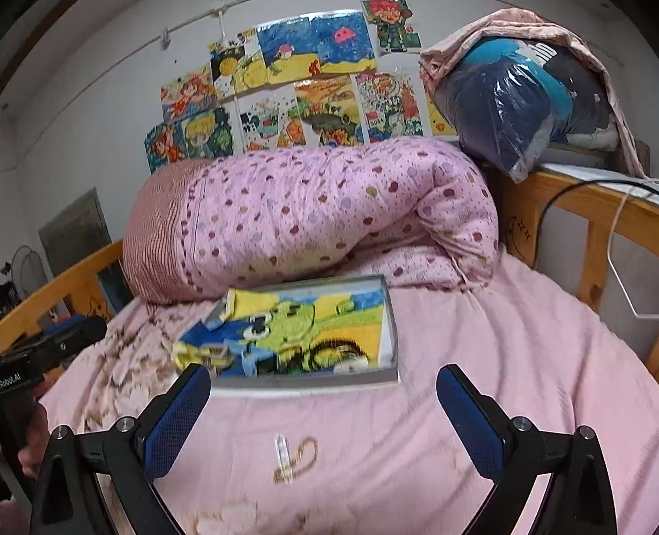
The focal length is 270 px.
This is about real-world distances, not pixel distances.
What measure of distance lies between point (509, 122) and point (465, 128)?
0.405 ft

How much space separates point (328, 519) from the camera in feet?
0.543

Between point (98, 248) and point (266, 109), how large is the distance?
1335mm

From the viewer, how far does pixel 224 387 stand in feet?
1.176

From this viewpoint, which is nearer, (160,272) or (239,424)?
(239,424)

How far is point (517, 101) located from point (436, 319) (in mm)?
418

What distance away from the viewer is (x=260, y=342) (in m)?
0.451

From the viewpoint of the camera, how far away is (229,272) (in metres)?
0.558

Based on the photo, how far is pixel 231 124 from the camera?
3.523 ft

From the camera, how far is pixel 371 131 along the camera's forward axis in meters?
1.103

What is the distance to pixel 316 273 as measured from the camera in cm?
57.9

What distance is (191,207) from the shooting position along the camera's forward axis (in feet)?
1.944

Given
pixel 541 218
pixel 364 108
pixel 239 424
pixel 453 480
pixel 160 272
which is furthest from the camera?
pixel 364 108

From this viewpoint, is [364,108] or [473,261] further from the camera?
[364,108]

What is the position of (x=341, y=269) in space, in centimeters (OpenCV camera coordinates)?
(2.5, 0.3, 58.2)

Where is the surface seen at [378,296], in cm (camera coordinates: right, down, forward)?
(9.0, 5.4, 49.9)

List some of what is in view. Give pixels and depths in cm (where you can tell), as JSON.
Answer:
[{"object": "gold chain", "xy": [304, 454]}, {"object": "white hanger", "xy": [624, 285]}, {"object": "grey-rimmed tray", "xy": [306, 380], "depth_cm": 32.6}]

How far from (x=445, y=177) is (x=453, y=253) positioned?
13.9cm
